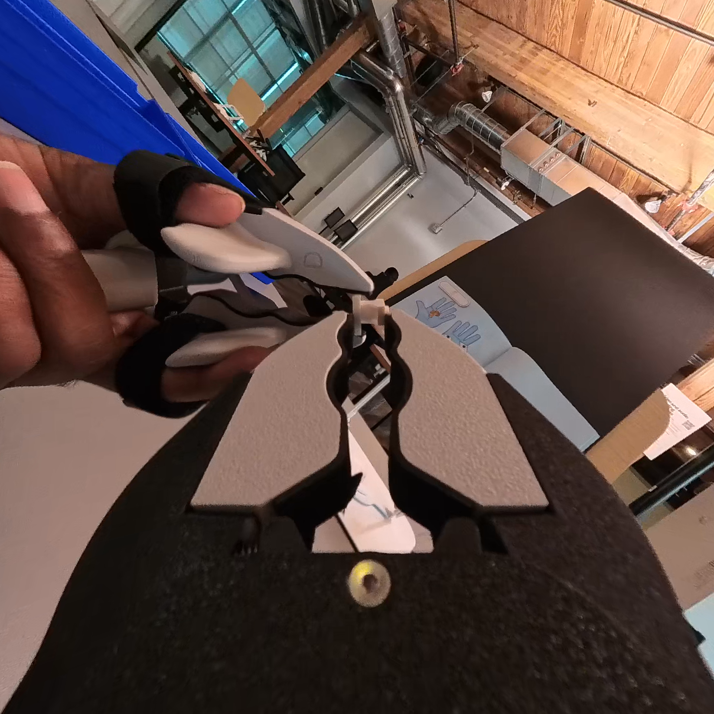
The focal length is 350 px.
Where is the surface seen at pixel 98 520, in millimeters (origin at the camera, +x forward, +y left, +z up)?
(192, 134, -83)

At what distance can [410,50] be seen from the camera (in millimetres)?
4084

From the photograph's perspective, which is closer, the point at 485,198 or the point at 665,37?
the point at 665,37

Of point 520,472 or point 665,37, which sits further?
point 665,37

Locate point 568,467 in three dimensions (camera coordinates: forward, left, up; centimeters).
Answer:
(7.0, -4.3, -2.2)

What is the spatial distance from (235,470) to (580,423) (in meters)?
0.425

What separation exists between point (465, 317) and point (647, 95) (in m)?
3.636

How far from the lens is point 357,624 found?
4.8 cm

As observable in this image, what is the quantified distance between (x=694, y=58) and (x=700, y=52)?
5.0cm

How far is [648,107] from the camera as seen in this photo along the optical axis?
2.576m

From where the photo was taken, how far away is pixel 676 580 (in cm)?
370.9

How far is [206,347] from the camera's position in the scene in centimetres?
13.7

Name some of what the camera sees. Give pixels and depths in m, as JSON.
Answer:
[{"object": "pale blue poster", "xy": [458, 327], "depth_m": 0.440}, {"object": "white paper sheet", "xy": [682, 421], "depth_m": 2.155}]

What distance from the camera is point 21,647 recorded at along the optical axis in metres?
0.142

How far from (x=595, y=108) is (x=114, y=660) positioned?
3.969 metres

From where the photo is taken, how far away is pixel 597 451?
0.384 meters

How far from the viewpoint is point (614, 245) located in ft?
1.635

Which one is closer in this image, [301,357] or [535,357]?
[301,357]
